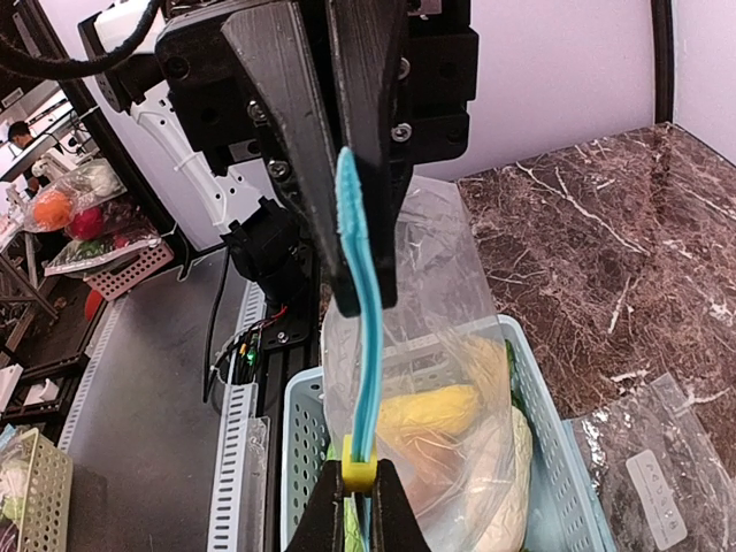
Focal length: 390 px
- Guess how far the surface at (224, 314) is from the lens. Spell it out.
- Twenty-three inches.
- Guess how far the yellow slider at (358, 469) is from the lens. Spell it out.
- Three inches.
- Guess how far the surface at (516, 144) is from the lens. Spell it out.
- Twenty-five inches.
